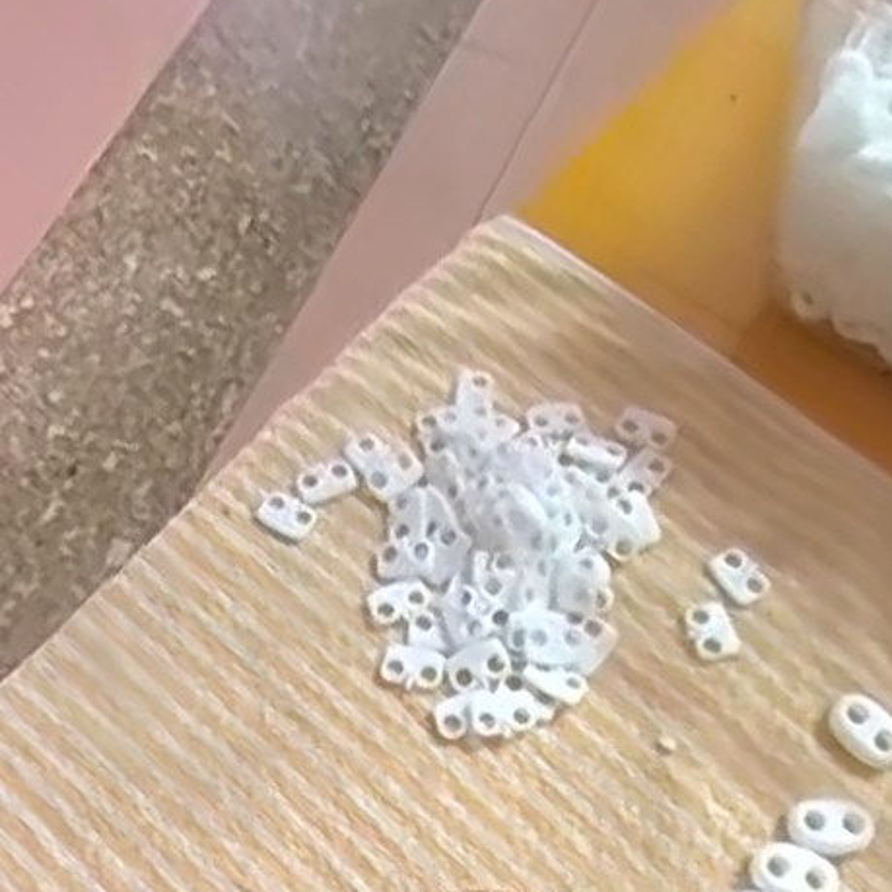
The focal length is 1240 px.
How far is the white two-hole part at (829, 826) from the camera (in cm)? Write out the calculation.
Opposite edges: (784, 829), (875, 829)
True size ≈ 2.5 cm
Size in pixels = 875 - 784 = 91 px
Depth = focal length × true size / size in pixels = 1240 × 2.5 / 91 = 34.1 cm
